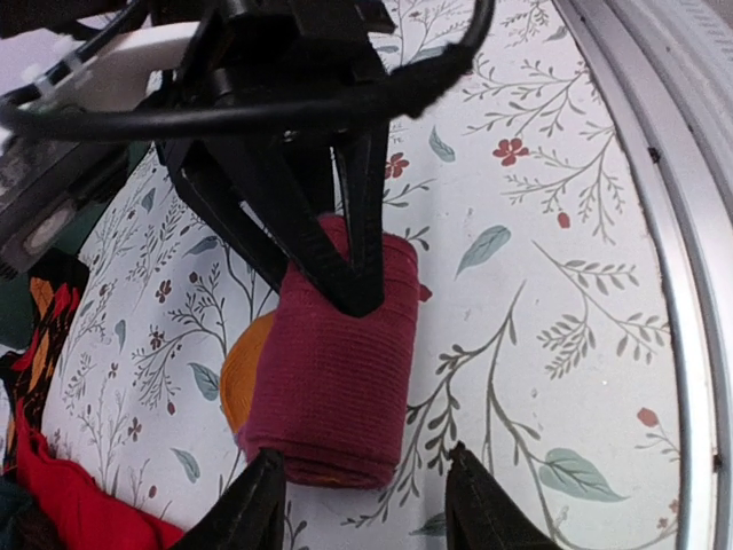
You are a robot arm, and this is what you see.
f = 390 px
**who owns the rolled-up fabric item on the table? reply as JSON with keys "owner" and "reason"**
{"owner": null, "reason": "can't tell who owns it from a photo"}

**How much further away from here is point (x=444, y=282) than point (x=630, y=410) in centimetres? Leave out the unit.**
5.4

**Camera-to-point (x=336, y=298) range in centimetres? Leave out the unit.**
12.3

**Could you estimate how far point (x=493, y=162) is from the camera in centimetres? Leave out the unit.**
18.0

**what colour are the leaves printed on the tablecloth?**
The printed leaves are a grey-green colour.

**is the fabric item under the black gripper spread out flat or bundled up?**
bundled up

**What's the distance to the maroon sock roll @ (x=338, y=367) from the camera position in centimetres? Leave out the unit.**
11.3

